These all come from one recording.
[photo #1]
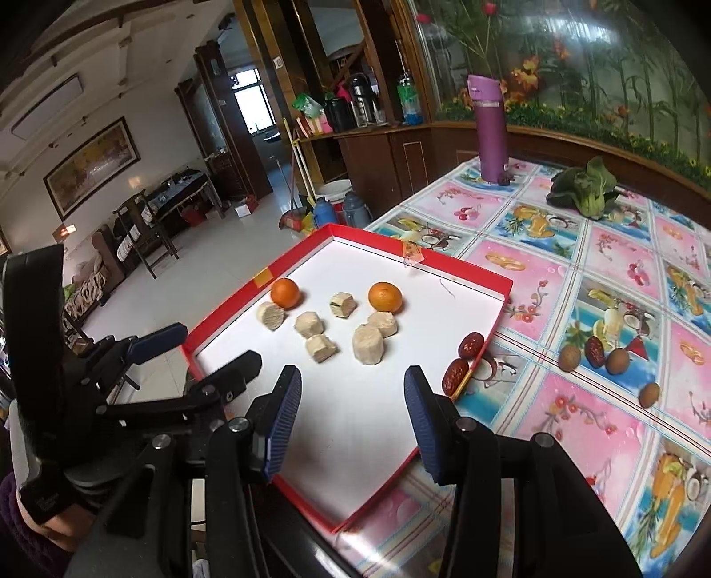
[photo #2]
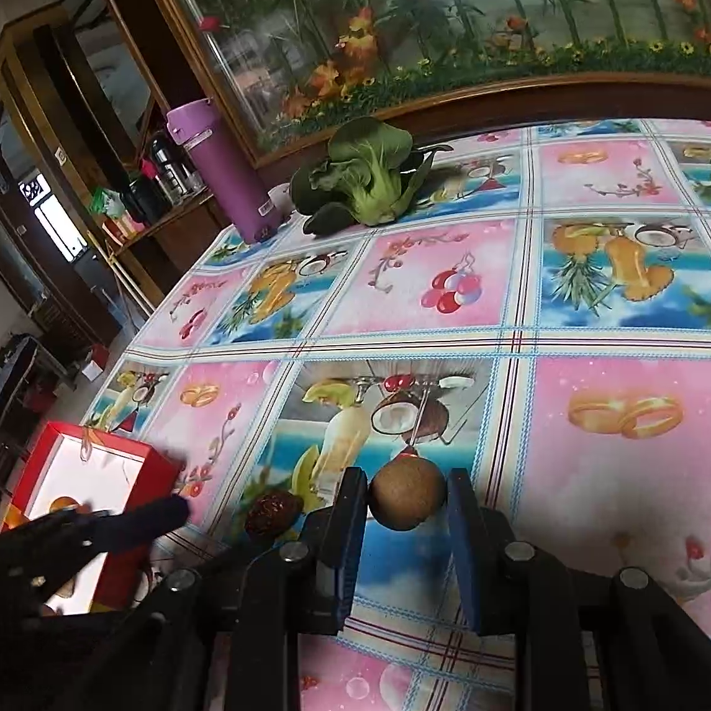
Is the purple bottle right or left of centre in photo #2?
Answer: left
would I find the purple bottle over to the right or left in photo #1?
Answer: right
